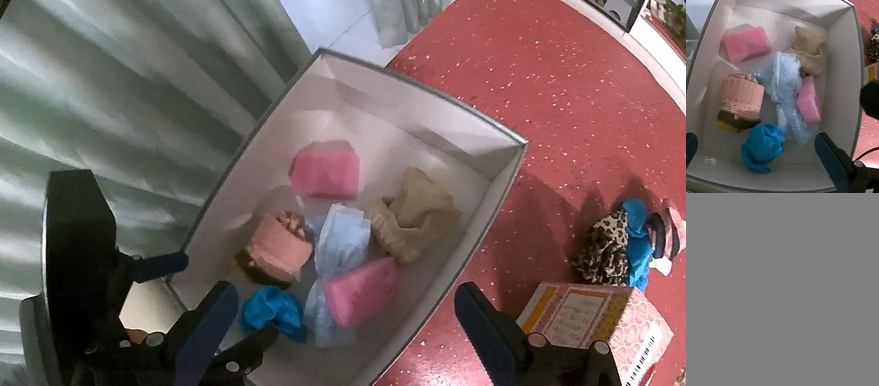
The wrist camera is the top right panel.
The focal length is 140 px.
* **depth gap the white box at (843, 66) vs the pink knitted roll at (742, 95):** 4.4cm
* **3D distance between the pink knitted roll at (742, 95) and pixel (806, 151):** 15.1cm
* **sensor-to-beige cloth at (809, 48) distance:** 21.3cm
* **pixel (698, 108) z distance from camera:** 15.0cm
* **depth reading for the crumpled blue glove at (763, 148):** 14.1cm
